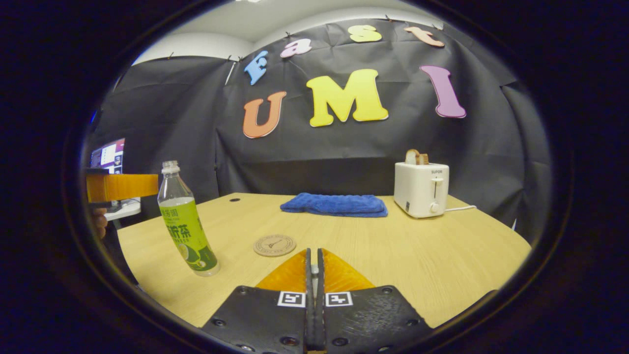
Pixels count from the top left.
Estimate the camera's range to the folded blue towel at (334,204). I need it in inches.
19.9
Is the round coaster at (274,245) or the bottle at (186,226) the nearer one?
bottle
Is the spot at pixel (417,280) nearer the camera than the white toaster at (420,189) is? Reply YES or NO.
YES
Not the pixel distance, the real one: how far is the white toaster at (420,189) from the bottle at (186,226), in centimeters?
49.0
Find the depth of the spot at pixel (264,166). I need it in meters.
0.767
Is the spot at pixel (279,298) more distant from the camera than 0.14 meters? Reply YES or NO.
NO
